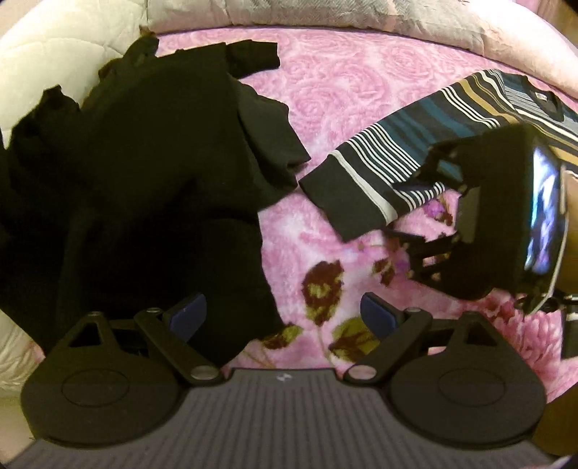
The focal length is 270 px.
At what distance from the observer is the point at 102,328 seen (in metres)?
0.074

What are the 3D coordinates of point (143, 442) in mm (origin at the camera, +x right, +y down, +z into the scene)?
(-29, 40, 35)

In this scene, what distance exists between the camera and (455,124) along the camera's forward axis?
296mm

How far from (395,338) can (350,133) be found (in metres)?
0.285

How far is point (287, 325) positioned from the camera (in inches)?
9.25

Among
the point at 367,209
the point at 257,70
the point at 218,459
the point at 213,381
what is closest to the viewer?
the point at 218,459

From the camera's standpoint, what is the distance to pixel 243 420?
46mm

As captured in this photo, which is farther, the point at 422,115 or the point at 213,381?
the point at 422,115

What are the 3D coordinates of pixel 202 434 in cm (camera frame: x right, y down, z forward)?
(-1.7, 3.9, 4.0)

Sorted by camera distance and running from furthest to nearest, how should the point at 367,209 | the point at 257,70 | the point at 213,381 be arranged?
the point at 257,70 → the point at 367,209 → the point at 213,381

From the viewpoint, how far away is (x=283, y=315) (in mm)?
240

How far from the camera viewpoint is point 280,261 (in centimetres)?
26.0

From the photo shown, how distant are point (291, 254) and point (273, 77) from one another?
28.4cm

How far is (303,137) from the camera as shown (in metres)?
0.307

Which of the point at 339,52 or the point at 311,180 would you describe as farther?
the point at 339,52

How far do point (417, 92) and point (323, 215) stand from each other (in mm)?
272

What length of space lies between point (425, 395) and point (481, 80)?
1.813 ft

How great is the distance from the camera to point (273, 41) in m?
0.397

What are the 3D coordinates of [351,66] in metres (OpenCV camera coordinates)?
(0.100, -0.278, 0.362)

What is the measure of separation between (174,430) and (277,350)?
19.7 centimetres

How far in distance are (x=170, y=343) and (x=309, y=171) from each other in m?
0.245

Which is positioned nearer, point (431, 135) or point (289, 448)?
point (289, 448)

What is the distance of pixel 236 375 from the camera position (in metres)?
0.061
